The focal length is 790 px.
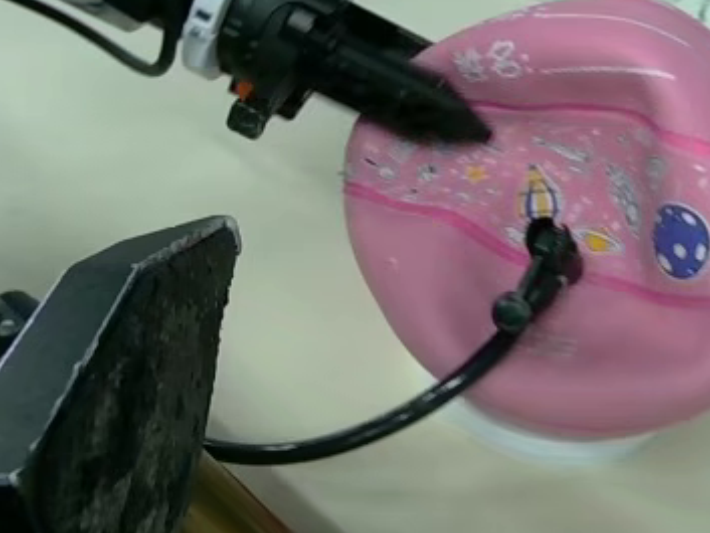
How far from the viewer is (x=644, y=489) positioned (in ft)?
0.988

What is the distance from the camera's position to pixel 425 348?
11.35 inches

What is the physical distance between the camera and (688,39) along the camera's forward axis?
253 millimetres

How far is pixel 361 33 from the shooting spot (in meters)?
0.302

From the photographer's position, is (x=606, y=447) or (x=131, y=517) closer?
(x=131, y=517)

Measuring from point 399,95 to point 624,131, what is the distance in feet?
0.280

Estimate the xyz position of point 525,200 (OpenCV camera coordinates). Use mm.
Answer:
(63, -24, 285)

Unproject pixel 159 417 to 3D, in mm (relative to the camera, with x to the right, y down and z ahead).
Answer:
(-18, 14, 79)

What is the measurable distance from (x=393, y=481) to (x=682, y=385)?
115 mm

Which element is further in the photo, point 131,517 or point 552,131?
point 552,131

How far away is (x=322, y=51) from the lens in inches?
11.45

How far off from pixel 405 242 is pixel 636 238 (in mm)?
86

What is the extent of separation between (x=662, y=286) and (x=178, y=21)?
7.93 inches

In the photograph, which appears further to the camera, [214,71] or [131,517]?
[214,71]

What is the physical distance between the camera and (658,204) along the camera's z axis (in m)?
0.246

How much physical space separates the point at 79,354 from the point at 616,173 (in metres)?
0.230

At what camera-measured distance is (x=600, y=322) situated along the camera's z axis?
0.255 m

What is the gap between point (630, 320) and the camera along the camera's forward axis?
0.250 meters

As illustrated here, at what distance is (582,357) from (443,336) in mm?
50

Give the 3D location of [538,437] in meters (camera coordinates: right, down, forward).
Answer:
(0.072, 0.066, 0.310)

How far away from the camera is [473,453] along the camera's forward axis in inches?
12.42
